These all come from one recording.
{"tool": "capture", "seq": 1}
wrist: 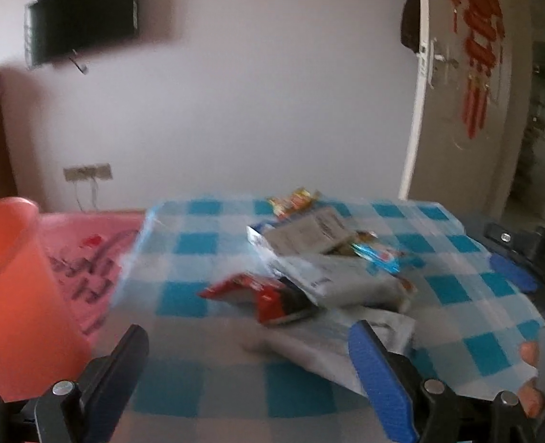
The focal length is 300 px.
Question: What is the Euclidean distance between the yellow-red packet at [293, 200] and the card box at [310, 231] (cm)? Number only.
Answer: 12.2

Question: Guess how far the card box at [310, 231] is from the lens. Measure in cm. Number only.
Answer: 37.3

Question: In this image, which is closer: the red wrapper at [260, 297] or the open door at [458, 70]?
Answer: red wrapper

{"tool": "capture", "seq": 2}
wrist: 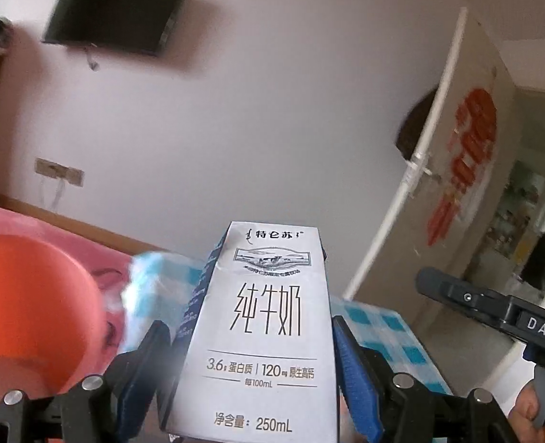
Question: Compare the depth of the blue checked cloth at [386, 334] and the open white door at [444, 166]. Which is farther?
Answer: open white door

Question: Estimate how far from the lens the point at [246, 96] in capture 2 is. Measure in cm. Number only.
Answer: 134.3

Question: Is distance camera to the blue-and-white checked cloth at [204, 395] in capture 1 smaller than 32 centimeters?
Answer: Yes

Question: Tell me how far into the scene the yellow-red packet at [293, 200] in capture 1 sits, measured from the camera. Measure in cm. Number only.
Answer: 48.4

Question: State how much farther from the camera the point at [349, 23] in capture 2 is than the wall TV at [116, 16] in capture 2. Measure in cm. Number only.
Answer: 24.1

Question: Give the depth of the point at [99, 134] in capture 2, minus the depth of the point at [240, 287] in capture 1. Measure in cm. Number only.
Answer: 100.2

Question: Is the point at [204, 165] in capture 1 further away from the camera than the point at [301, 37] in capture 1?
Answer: Yes

